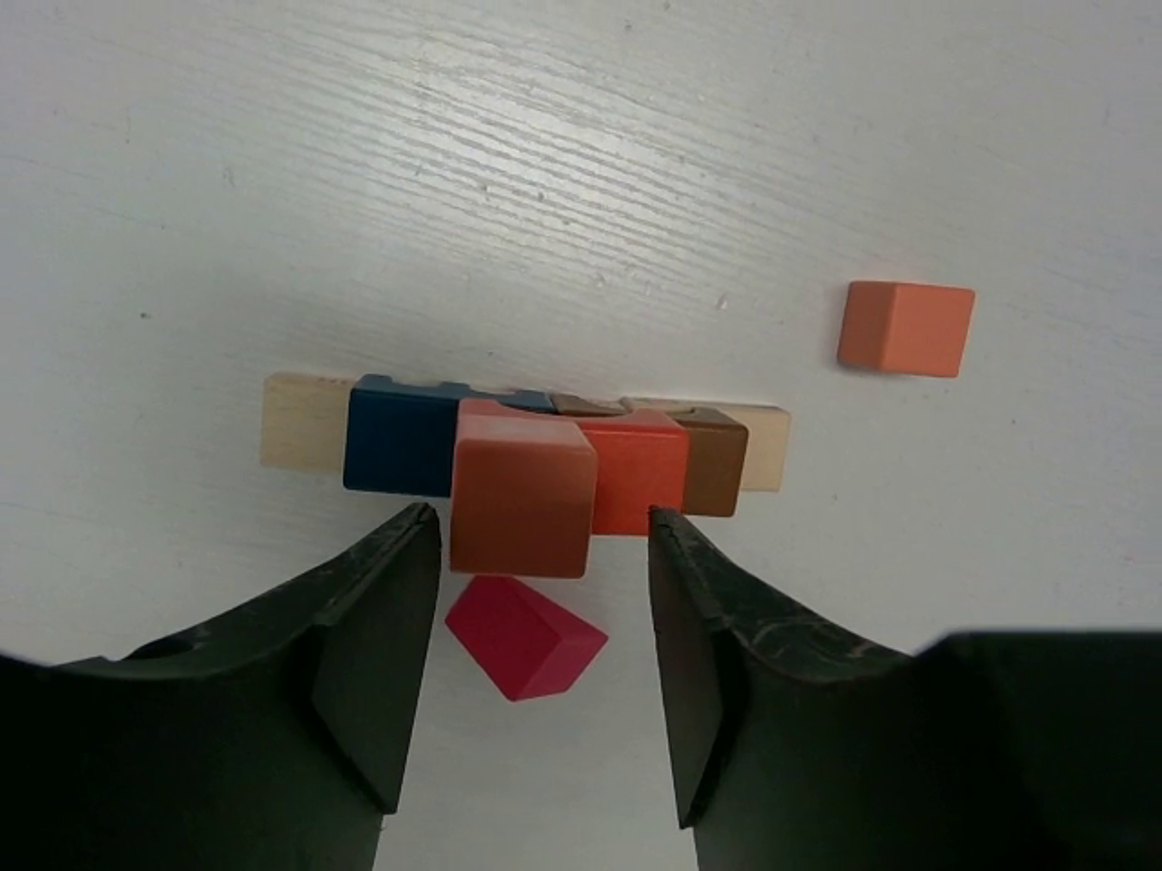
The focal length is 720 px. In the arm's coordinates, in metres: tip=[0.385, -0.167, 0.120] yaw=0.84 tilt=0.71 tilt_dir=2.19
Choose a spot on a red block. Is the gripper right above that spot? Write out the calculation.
Red block: at (531, 645)
Where the gripper would land: (540, 518)
Error right in the picture ≈ 0.007 m
Error up in the picture ≈ -0.073 m
Picture right, in the arm's axes = (cos(yaw), sin(yaw)) = (cos(0.84), sin(0.84)) = (0.667, 0.745)
Picture up, in the arm's axes = (-sin(yaw), cos(yaw)) = (-0.745, 0.667)
Move = error right × picture right + error up × picture up = 0.007 × (0.667, 0.745) + (-0.073) × (-0.745, 0.667) = (0.059, -0.043) m
New position = tip + move = (0.385, -0.167) + (0.059, -0.043) = (0.444, -0.210) m
Distance to move = √(0.059² + (-0.043)²) = 0.073 m
Lined up (within 0.02 m)? 0.073 ≥ 0.02, so no
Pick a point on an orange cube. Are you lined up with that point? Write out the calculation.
Orange cube: at (901, 327)
Where the gripper would land: (540, 518)
Error right in the picture ≈ 0.129 m
Error up in the picture ≈ 0.037 m
Picture right, in the arm's axes = (cos(yaw), sin(yaw)) = (cos(0.84), sin(0.84)) = (0.667, 0.745)
Picture up, in the arm's axes = (-sin(yaw), cos(yaw)) = (-0.745, 0.667)
Move = error right × picture right + error up × picture up = 0.129 × (0.667, 0.745) + 0.037 × (-0.745, 0.667) = (0.058, 0.121) m
New position = tip + move = (0.385, -0.167) + (0.058, 0.121) = (0.443, -0.046) m
Distance to move = √(0.058² + 0.121²) = 0.134 m
Lined up (within 0.02 m)? 0.134 ≥ 0.02, so no
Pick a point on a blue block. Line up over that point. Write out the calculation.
Blue block: at (402, 425)
Where the gripper would land: (540, 518)
Error right in the picture ≈ -0.031 m
Error up in the picture ≈ 0.010 m
Picture right, in the arm's axes = (cos(yaw), sin(yaw)) = (cos(0.84), sin(0.84)) = (0.667, 0.745)
Picture up, in the arm's axes = (-sin(yaw), cos(yaw)) = (-0.745, 0.667)
Move = error right × picture right + error up × picture up = -0.031 × (0.667, 0.745) + 0.010 × (-0.745, 0.667) = (-0.028, -0.016) m
New position = tip + move = (0.385, -0.167) + (-0.028, -0.016) = (0.357, -0.183) m
Distance to move = √((-0.028)² + (-0.016)²) = 0.032 m
Lined up already (within 0.02 m)? 0.032 ≥ 0.02, so no
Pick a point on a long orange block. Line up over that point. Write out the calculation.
Long orange block: at (643, 445)
Where the gripper would land: (540, 518)
Error right in the picture ≈ 0.030 m
Error up in the picture ≈ 0.008 m
Picture right, in the arm's axes = (cos(yaw), sin(yaw)) = (cos(0.84), sin(0.84)) = (0.667, 0.745)
Picture up, in the arm's axes = (-sin(yaw), cos(yaw)) = (-0.745, 0.667)
Move = error right × picture right + error up × picture up = 0.030 × (0.667, 0.745) + 0.008 × (-0.745, 0.667) = (0.014, 0.028) m
New position = tip + move = (0.385, -0.167) + (0.014, 0.028) = (0.399, -0.139) m
Distance to move = √(0.014² + 0.028²) = 0.031 m
Lined up already (within 0.02 m)? 0.031 ≥ 0.02, so no
